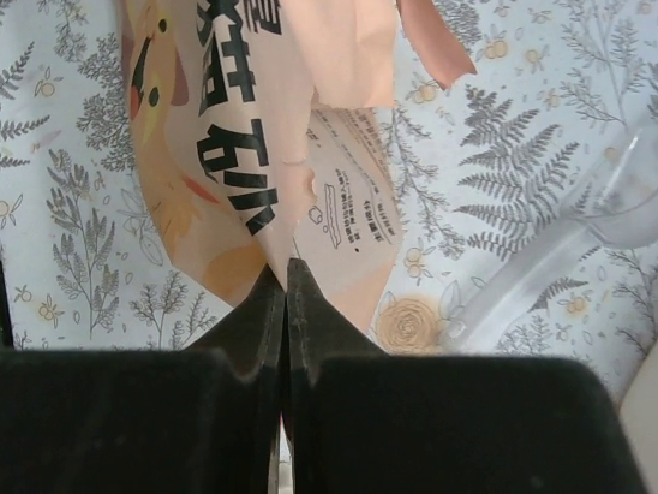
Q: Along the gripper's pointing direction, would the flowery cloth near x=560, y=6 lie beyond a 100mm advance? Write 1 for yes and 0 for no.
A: 1
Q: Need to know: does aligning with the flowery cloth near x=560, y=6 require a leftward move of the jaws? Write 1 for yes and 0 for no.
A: 0
